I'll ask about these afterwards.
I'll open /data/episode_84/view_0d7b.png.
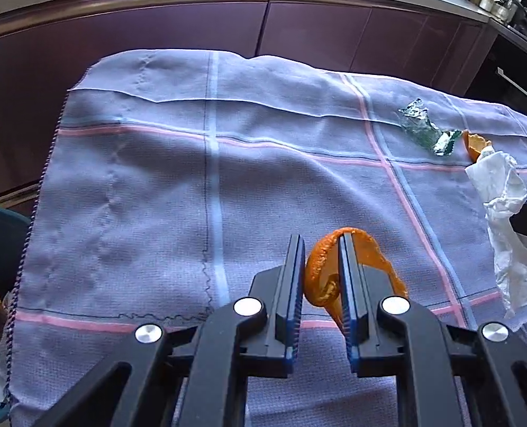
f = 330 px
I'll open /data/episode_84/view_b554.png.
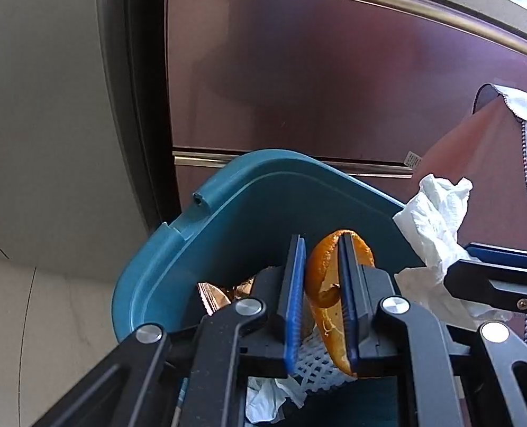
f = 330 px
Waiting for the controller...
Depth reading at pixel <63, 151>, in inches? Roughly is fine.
16 in
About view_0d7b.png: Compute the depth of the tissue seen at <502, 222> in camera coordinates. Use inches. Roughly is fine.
6 in
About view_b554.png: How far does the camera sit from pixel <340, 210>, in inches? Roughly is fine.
10 in
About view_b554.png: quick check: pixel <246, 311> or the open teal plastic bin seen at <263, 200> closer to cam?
pixel <246, 311>
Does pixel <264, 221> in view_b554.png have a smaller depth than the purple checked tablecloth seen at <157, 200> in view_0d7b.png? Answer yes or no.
no
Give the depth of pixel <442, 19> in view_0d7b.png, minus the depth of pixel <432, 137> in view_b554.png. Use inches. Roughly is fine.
16 in
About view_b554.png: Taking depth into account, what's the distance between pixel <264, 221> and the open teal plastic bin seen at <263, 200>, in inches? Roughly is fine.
1 in
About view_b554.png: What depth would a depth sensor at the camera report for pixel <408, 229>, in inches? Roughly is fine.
5 in
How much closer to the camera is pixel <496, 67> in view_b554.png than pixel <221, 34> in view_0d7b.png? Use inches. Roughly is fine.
6 in
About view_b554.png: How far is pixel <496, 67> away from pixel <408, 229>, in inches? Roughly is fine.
18 in
